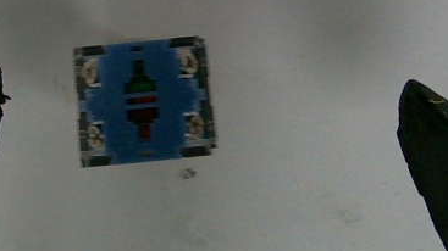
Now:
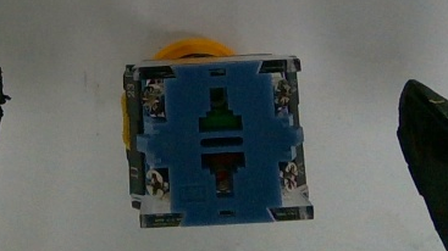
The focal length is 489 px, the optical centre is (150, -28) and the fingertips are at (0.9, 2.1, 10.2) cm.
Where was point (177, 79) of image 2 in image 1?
[107, 55]
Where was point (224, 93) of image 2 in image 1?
[142, 63]
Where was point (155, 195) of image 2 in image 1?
[94, 144]
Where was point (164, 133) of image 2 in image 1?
[98, 95]
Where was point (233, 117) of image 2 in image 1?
[150, 81]
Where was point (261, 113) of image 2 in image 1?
[171, 77]
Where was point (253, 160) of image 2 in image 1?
[165, 112]
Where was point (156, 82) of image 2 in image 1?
[92, 58]
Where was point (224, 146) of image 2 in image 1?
[143, 103]
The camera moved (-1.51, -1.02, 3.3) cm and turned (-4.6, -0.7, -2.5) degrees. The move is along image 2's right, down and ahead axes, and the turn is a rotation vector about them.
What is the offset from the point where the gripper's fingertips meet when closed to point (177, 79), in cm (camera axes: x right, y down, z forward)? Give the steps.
Match in image 1: (107, 55)
Lens distortion: small
With the camera's turn undone = (107, 55) rotated by (4.6, 0.7, 2.5) degrees = (111, 13)
Shift in x = 111 - 177 = -66 px
Pixels from centre = 111 - 150 = -39 px
Depth = (focal length * move right - pixels from centre * move ahead) / shift = (489 * (-1.51) - (-39) * 3.3) / (-66) = (-738.39 - (-128.7)) / (-66) = -609.69 / (-66) = 9.2 cm
Right of the camera = (x - centre x) * depth / focal length = (177 - 150) * 9.2 / 489 = 0.5 cm
Down from the camera = (y - centre y) * depth / focal length = (79 - (-28)) * 9.2 / 489 = 2.0 cm
From the fingertips = (right, down, depth) - fingertips = (0.5, 2.0, 9.2) - (0.9, 2.1, 10.2) = (-0.4, -0.1, -1.0) cm
Between the fingers? yes
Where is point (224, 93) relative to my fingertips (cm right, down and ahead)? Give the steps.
Match in image 1: (142, 63)
Lens distortion: small
With the camera's turn undone = (142, 63) rotated by (4.6, 0.7, 2.5) degrees = (145, 23)
Shift in x = 145 - 224 = -79 px
Pixels from centre = 145 - 150 = -5 px
Depth = (focal length * move right - pixels from centre * move ahead) / shift = (489 * (-1.51) - (-5) * 3.3) / (-79) = (-738.39 - (-16.5)) / (-79) = -721.89 / (-79) = 9.1 cm
Right of the camera = (x - centre x) * depth / focal length = (224 - 150) * 9.1 / 489 = 1.4 cm
Down from the camera = (y - centre y) * depth / focal length = (93 - (-28)) * 9.1 / 489 = 2.3 cm
From the fingertips = (right, down, depth) - fingertips = (1.4, 2.3, 9.1) - (0.9, 2.1, 10.2) = (0.5, 0.2, -1.1) cm
Between the fingers? yes
